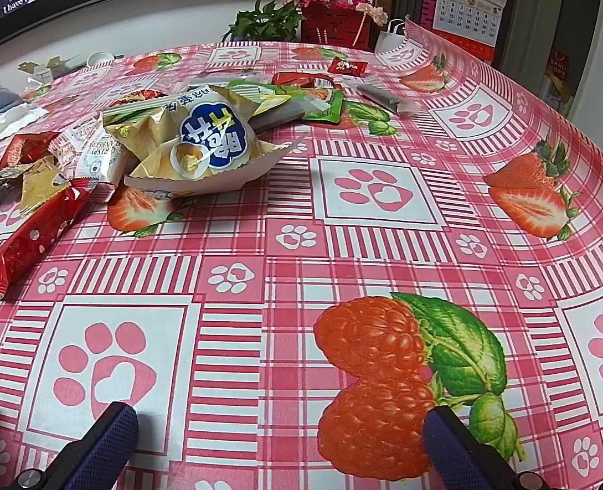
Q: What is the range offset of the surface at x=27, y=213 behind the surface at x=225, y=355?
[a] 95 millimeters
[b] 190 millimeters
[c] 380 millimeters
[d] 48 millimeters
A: d
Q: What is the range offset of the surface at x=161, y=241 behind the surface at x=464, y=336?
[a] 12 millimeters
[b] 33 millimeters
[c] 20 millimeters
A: b
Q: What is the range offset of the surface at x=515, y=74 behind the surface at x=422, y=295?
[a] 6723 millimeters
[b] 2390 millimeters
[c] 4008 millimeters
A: b
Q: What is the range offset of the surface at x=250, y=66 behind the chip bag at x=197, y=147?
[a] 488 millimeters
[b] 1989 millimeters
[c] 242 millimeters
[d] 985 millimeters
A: c
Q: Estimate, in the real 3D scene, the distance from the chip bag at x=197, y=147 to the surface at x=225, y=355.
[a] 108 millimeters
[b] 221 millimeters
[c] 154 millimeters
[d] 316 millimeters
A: a
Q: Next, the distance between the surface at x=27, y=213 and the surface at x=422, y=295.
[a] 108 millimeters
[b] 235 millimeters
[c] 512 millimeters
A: b
